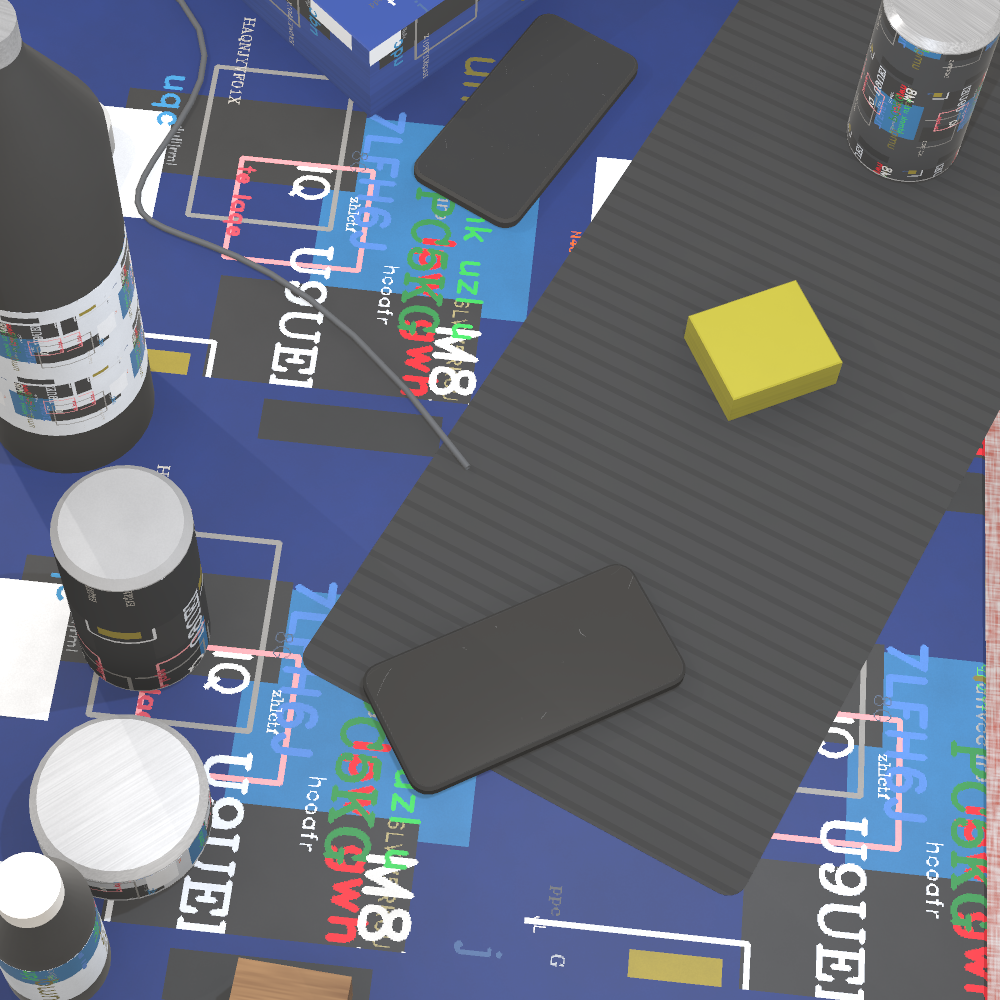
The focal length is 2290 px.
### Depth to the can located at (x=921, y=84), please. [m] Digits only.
1.24

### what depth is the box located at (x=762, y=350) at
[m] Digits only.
1.23

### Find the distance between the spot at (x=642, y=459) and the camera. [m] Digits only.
1.23

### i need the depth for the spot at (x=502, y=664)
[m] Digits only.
1.16

